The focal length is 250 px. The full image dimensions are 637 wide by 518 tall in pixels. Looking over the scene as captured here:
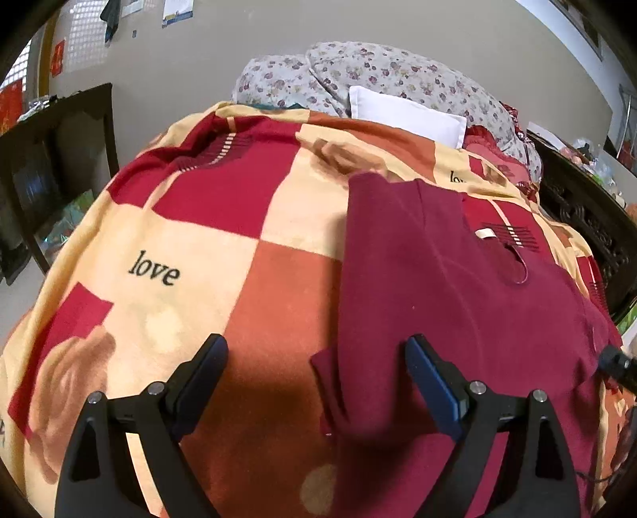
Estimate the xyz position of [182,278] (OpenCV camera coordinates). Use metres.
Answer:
(-0.099, 0.007, 0.162)

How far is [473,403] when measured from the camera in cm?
6.2

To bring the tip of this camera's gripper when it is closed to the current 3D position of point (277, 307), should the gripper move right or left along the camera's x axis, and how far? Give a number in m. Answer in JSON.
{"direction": "left", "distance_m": 0.027}

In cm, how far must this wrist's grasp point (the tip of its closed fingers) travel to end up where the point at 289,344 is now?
3.1

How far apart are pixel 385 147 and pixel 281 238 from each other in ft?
0.982

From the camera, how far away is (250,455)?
0.105m

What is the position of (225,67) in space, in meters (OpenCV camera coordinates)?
(-0.409, -0.894, 0.760)

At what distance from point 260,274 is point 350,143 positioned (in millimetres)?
252

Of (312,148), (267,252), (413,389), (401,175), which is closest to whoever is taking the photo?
(413,389)

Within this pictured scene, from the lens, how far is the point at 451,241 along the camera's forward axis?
0.187 m

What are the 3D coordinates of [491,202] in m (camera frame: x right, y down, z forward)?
(0.332, -0.127, 0.367)

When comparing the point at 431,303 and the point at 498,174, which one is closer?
the point at 431,303

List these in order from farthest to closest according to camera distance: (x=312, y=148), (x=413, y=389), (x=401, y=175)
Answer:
(x=401, y=175), (x=312, y=148), (x=413, y=389)

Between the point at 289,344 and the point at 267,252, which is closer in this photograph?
the point at 289,344

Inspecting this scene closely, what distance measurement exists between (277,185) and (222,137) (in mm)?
214

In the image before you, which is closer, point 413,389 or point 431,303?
point 413,389

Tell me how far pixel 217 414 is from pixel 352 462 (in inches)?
3.25

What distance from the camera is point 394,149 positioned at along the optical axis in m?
0.385

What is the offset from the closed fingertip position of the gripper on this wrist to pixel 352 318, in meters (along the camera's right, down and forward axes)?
(0.020, -0.007, 0.006)

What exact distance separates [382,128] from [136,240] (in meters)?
0.424

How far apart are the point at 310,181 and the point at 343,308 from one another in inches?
5.96

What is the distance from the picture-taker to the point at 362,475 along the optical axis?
101mm

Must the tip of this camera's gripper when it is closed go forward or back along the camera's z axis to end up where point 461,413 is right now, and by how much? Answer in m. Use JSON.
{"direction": "back", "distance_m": 0.069}

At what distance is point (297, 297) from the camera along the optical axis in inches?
6.78

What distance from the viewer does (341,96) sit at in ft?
2.117

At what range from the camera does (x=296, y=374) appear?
14.2 cm

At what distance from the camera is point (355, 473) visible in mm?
103
